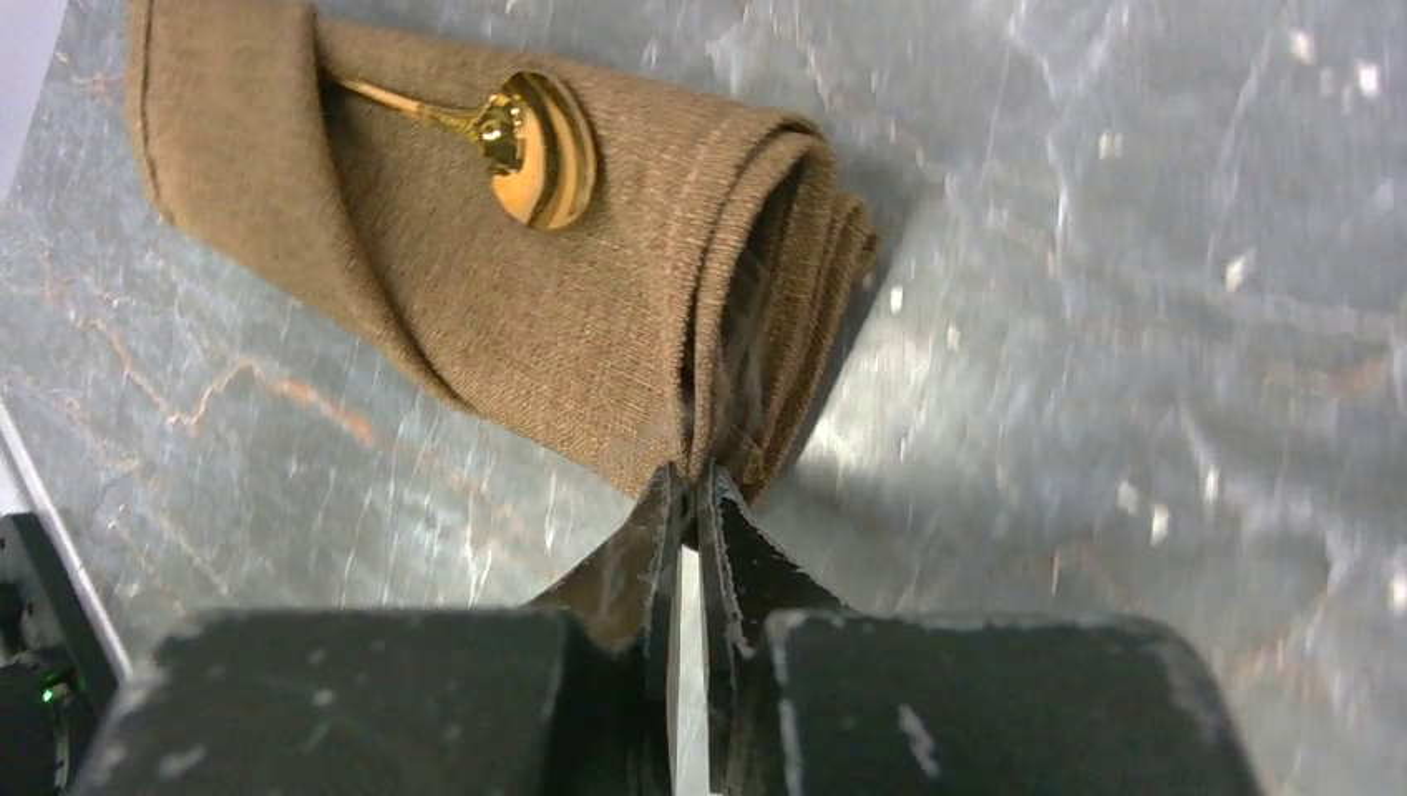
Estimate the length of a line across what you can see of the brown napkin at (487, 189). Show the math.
True size ≈ 8.7 cm
Opposite edges: (438, 397), (520, 53)
Size in pixels = sqrt((520 - 438)^2 + (397 - 53)^2) = 354 px
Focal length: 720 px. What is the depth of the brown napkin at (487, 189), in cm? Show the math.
Distance from the camera = focal length * true size / size in pixels = 720 * 8.7 / 354 = 17.7 cm
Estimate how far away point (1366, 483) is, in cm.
10.9
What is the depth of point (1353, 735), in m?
0.109
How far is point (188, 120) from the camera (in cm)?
22.2
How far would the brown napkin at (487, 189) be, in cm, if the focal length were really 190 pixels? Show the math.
Distance from the camera = focal length * true size / size in pixels = 190 * 8.7 / 354 = 4.7 cm
